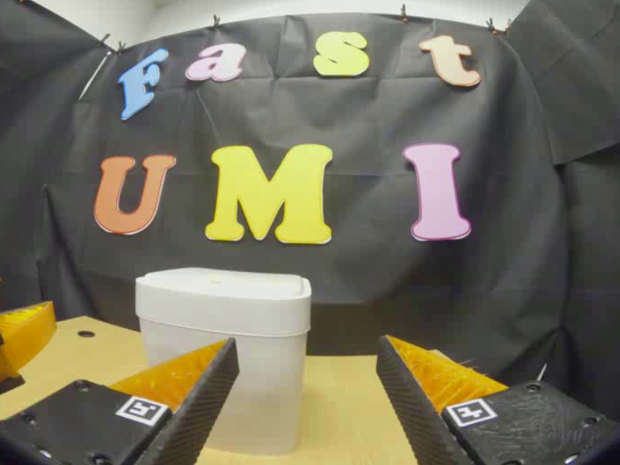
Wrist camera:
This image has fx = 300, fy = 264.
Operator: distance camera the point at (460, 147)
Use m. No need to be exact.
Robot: 0.70
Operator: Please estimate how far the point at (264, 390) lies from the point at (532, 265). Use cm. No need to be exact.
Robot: 80
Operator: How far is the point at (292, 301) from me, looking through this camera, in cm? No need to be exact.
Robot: 30
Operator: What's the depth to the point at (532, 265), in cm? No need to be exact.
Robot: 66
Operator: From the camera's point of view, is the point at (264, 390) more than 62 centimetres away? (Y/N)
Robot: N
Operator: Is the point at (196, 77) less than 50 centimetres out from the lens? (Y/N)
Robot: N
